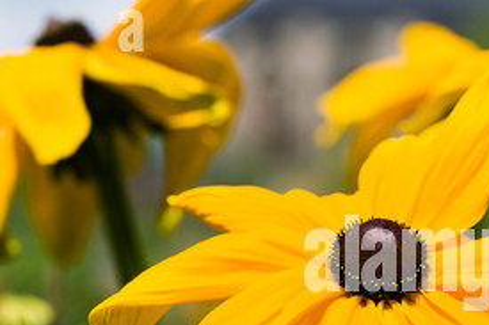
Measured across, the flower disc florets at x=379, y=260 comes to 2 cm.
Ranking the green stem at x=130, y=270 and the yellow flower at x=388, y=311 by depth, the farther comes out as the green stem.
The distance from the yellow flower at x=388, y=311 to the flower disc florets at x=379, y=260 is 1 cm.
In this image, the depth of the flower disc florets at x=379, y=260 is roughly 30 cm.
